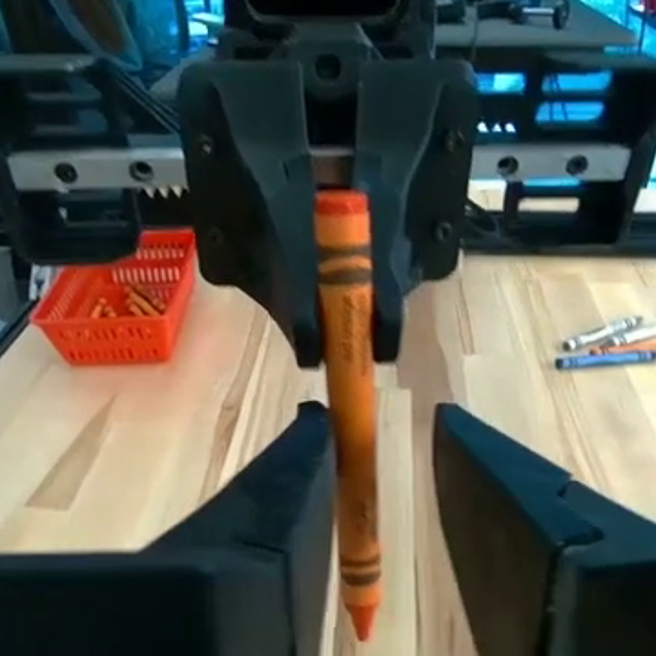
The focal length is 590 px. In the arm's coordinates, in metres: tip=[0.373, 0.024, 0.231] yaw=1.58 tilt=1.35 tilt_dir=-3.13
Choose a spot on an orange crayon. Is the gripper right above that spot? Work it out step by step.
Orange crayon: at (345, 385)
Where the gripper would land: below the image
Offset right in the image ~ -0.009 m
Offset up in the image ~ -0.002 m
Image right, in the arm's axes = (cos(yaw), sin(yaw)) = (cos(1.58), sin(1.58)) = (-0.009, 1.000)
Image up, in the arm's axes = (-sin(yaw), cos(yaw)) = (-1.000, -0.009)
Move = offset right * image right + offset up * image up = -0.009 * (-0.009, 1.000) + (-0.002) * (-1.000, -0.009) = (0.002, -0.009) m
New position = tip + move = (0.373, 0.024) + (0.002, -0.009) = (0.375, 0.015) m
Length of the move = sqrt(0.002**2 + (-0.009)**2) = 0.009 m
Lined up (within 0.02 m)? 0.009 < 0.02, so yes
